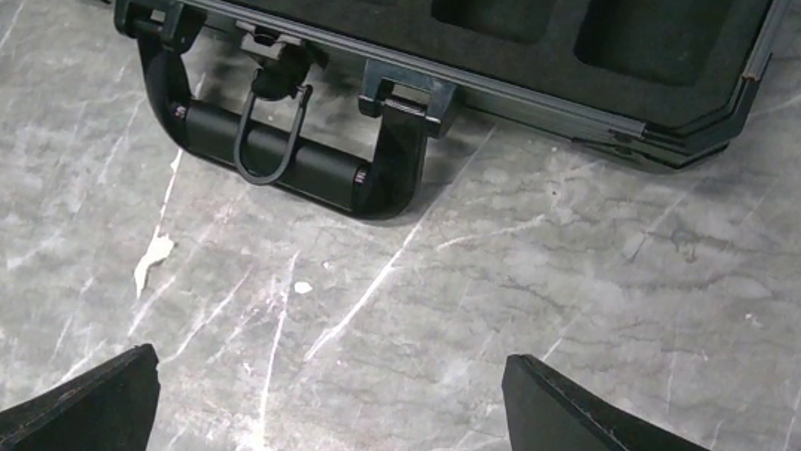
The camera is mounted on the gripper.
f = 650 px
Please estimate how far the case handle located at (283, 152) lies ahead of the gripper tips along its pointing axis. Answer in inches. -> Around 5.5 in
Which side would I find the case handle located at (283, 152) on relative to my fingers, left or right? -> Left
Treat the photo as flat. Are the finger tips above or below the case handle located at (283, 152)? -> Below
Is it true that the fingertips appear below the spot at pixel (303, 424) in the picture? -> No
